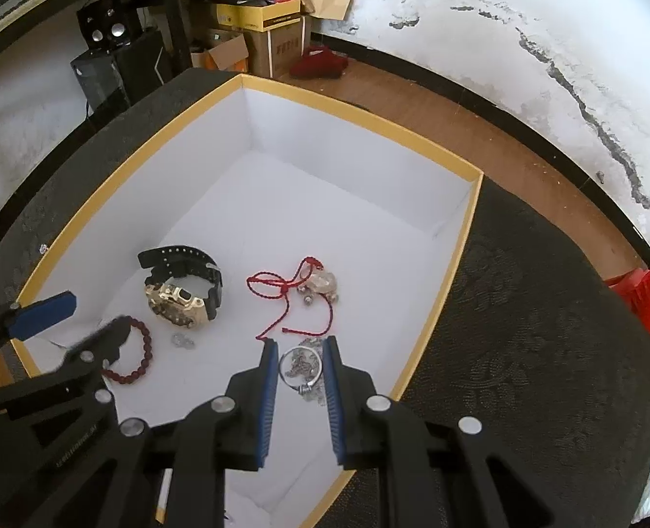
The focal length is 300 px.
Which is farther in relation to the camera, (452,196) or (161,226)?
(161,226)

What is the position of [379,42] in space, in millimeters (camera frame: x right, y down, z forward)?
(301, -1132, 1195)

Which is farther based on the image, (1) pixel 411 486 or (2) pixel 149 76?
(2) pixel 149 76

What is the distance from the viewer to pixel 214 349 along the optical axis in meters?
0.234

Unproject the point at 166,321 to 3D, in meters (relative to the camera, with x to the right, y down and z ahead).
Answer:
(-0.143, 0.051, 0.238)

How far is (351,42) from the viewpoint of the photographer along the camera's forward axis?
4.126 feet

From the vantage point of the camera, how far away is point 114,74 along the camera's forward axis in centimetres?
63.8

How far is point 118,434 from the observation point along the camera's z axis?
55mm

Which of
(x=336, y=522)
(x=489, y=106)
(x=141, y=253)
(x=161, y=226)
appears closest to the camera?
(x=336, y=522)

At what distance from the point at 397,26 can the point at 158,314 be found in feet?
5.095

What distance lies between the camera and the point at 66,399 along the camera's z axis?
0.078 metres

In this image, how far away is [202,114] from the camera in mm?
232

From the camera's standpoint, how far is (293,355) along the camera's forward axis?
9.42 inches

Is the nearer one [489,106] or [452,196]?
[452,196]

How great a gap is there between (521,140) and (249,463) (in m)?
1.662

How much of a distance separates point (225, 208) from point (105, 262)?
0.134 metres

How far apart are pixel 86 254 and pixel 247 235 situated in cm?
15.3

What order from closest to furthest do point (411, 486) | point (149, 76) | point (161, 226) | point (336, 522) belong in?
point (411, 486)
point (336, 522)
point (161, 226)
point (149, 76)

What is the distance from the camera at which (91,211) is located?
17.2 centimetres

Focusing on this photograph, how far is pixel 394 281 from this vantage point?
0.277 m

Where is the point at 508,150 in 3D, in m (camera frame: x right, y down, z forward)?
(0.876, -0.538, 1.147)

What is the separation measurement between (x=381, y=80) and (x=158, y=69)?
1025 mm

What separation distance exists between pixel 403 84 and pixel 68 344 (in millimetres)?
1600
